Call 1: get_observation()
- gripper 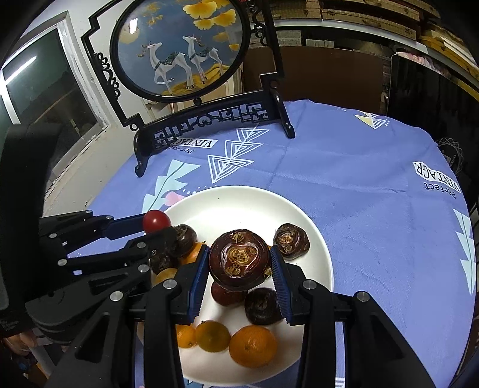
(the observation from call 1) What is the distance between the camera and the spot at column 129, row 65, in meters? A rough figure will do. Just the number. 0.26
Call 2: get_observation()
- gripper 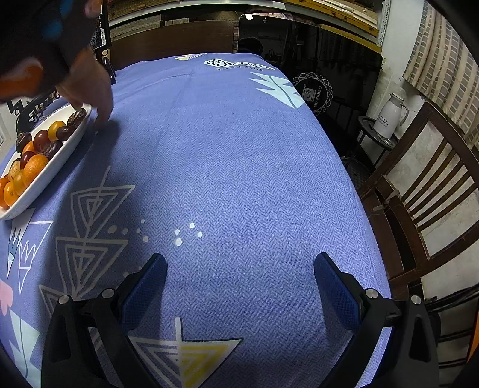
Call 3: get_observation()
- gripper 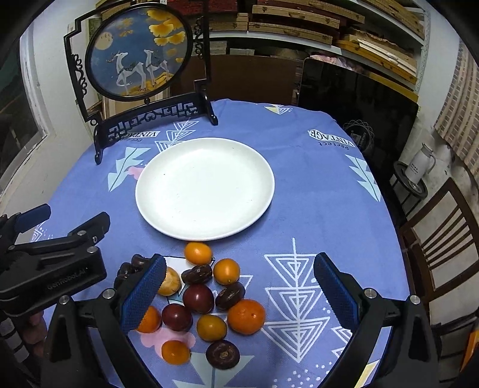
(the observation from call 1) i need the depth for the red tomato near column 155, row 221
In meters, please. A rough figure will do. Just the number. 0.16
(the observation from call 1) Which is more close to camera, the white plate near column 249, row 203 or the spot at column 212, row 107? white plate near column 249, row 203
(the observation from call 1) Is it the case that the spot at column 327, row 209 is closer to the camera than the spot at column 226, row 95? Yes
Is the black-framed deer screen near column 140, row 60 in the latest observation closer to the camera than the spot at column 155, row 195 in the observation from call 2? No
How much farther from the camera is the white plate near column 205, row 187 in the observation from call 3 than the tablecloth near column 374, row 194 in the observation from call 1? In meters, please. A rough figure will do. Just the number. 0.11
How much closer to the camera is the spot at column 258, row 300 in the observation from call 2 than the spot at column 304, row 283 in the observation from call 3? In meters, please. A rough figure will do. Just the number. 0.14
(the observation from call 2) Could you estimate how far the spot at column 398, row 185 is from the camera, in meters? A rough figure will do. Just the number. 0.93
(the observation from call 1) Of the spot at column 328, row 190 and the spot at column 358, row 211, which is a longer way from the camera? spot at column 328, row 190
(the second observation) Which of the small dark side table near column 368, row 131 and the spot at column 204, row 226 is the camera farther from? small dark side table near column 368, row 131
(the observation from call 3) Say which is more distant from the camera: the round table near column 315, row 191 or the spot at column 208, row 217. round table near column 315, row 191
